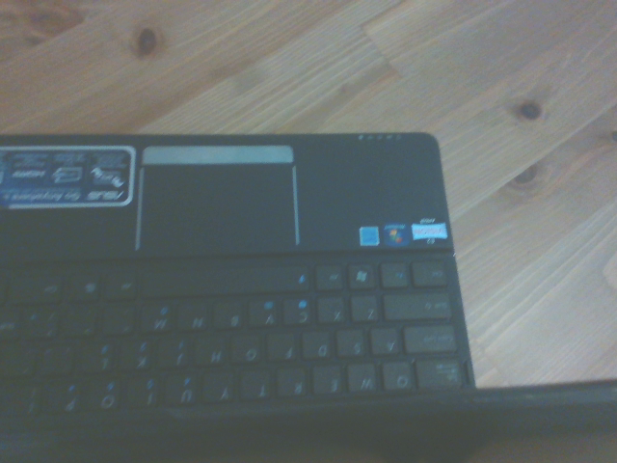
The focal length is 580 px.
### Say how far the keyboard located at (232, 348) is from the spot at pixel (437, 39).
24.4 cm.

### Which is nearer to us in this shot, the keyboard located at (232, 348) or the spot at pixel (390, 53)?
The keyboard located at (232, 348).

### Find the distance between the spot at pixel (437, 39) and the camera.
39.0 cm.

